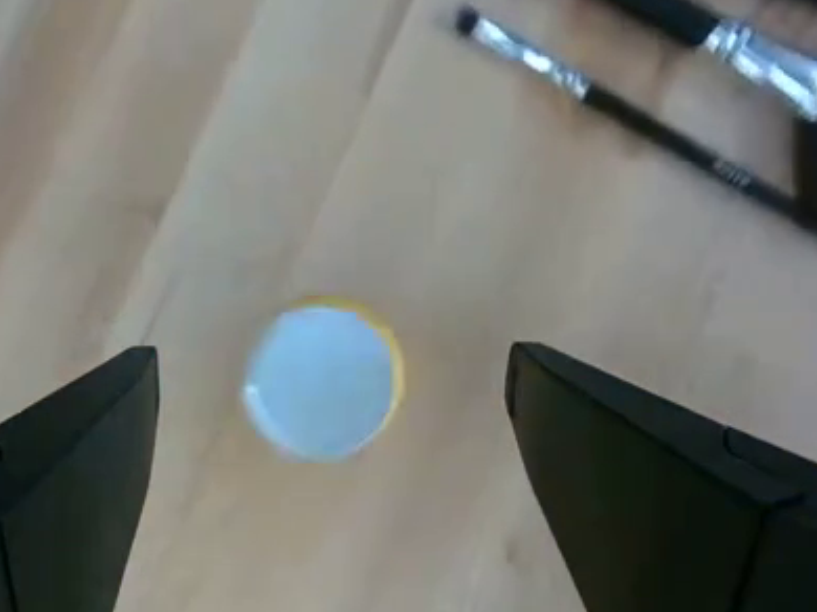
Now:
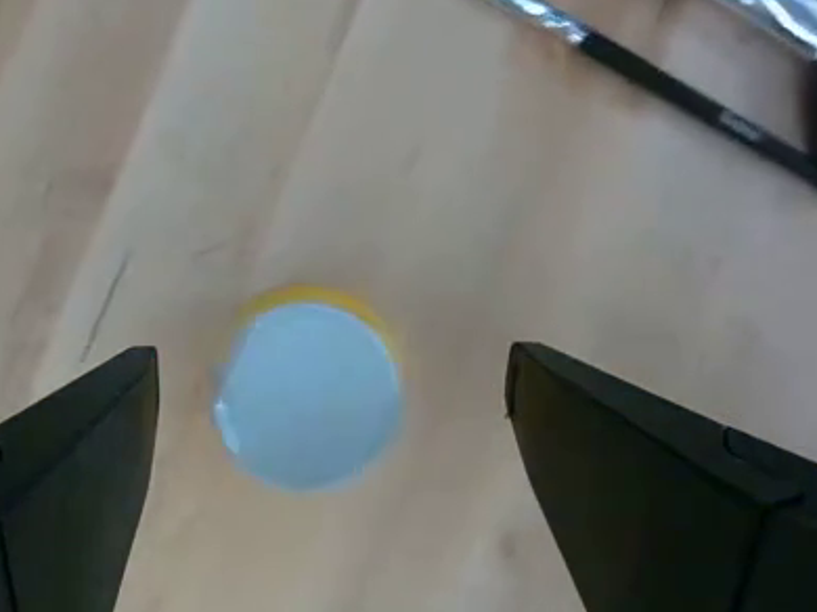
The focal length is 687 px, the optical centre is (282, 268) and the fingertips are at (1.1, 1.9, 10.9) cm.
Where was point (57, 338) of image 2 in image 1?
[111, 341]
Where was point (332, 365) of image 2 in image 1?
[341, 353]
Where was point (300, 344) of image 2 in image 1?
[317, 335]
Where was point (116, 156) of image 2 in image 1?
[170, 184]
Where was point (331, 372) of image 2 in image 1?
[341, 359]
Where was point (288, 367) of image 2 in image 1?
[307, 353]
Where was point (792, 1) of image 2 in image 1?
[780, 62]
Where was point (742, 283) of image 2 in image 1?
[736, 314]
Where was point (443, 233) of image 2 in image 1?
[457, 256]
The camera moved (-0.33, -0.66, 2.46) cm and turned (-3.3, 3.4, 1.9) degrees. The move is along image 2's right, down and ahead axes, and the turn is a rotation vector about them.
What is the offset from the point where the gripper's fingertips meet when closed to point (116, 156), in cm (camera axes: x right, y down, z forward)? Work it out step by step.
Same point in image 1: (170, 184)
Lens distortion: small
Without the rotation = (170, 184) rotated by (3.3, -3.4, -1.9) degrees = (123, 147)
Disparity in y = 147 − 156 = -9 px, too small to triangulate
Estimated depth ≈ 19.8 cm
Right of the camera = (x − centre x) × depth / focal length = (116 − 282) × 19.8 / 687 = -4.8 cm
Down from the camera = (y − centre y) × depth / focal length = (156 − 268) × 19.8 / 687 = -3.2 cm
From the fingertips = (right, down, depth) − fingertips = (-4.8, -3.2, 19.8) − (1.1, 1.9, 10.9) = (-5.9, -5.1, 8.9) cm
Between the fingers? no
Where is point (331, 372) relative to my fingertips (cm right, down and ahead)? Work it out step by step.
Same point in image 1: (341, 359)
Lens distortion: small
Without the rotation = (341, 359) rotated by (3.3, -3.4, -1.9) degrees = (302, 317)
Disparity in y = 317 − 372 = -55 px
Pixels from centre = 317 − 268 = 49 px
Depth = (focal length × move down − pixels from centre × move ahead) / disparity = (687 × (-0.66) − 49 × 2.46) / (-55) = (-453.42 − 120.54) / (-55) = -573.96 / (-55) = 10.4 cm
Right of the camera = (x − centre x) × depth / focal length = (331 − 282) × 10.4 / 687 = 0.7 cm
Down from the camera = (y − centre y) × depth / focal length = (372 − 268) × 10.4 / 687 = 1.6 cm
From the fingertips = (right, down, depth) − fingertips = (0.7, 1.6, 10.4) − (1.1, 1.9, 10.9) = (-0.4, -0.3, -0.5) cm
Between the fingers? yes
